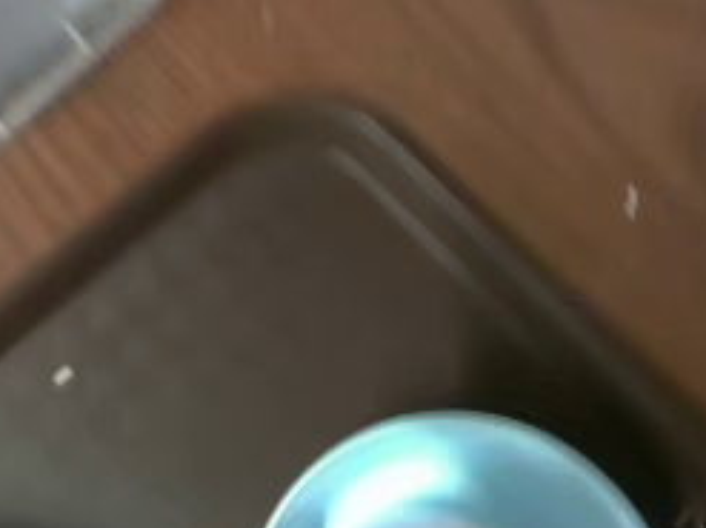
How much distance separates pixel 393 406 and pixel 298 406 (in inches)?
1.28

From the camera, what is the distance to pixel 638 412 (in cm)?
33.8

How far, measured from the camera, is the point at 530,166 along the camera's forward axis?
1.183 ft

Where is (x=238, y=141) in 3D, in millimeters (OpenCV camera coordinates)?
(-44, -46, 347)

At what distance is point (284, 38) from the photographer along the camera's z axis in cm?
36.3

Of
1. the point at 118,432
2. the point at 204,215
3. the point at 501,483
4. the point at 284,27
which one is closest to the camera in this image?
the point at 501,483

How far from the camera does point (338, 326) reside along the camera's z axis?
33.2 centimetres

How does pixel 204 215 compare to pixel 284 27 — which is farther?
pixel 284 27

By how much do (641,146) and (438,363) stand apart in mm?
117

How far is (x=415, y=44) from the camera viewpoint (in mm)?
369

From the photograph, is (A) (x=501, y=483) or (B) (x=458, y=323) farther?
(B) (x=458, y=323)

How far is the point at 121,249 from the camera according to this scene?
32.9 cm

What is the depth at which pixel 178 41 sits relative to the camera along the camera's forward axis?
357mm

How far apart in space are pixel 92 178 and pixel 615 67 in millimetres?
206

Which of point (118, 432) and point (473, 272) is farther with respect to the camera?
point (473, 272)

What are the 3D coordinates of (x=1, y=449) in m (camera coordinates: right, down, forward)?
(-0.121, 0.064, 0.305)

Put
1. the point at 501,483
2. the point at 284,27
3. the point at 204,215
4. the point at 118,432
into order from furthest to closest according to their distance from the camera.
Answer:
the point at 284,27, the point at 204,215, the point at 118,432, the point at 501,483

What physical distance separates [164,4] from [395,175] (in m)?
0.115

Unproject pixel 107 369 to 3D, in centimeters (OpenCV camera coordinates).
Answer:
(-8.6, 3.7, 31.7)

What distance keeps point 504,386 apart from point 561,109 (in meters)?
0.111

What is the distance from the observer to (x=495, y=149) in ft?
1.183

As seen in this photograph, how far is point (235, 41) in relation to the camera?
0.360m
